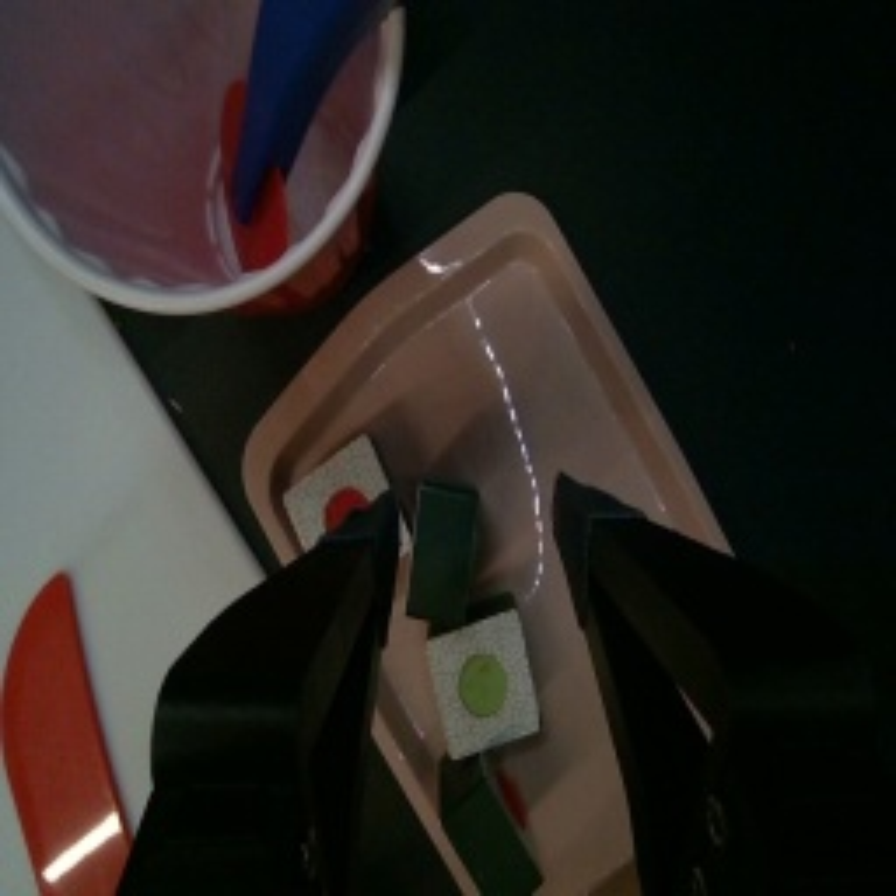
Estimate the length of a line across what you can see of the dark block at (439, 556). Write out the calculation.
Physical span ≈ 2.1 cm
Opposite edges: (414, 554), (474, 559)
Apparent span = √((474 − 414)² + (559 − 554)²) = 60 px
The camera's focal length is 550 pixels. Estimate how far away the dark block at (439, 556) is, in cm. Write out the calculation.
Depth = focal length × physical span ÷ apparent span = 550 × 2.1 ÷ 60 = 19.2 cm
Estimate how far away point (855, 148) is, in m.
0.227
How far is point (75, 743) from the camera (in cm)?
21.4
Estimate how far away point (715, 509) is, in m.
0.224
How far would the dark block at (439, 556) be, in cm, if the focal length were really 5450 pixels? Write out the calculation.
Depth = focal length × physical span ÷ apparent span = 5450 × 2.1 ÷ 60 = 190.8 cm
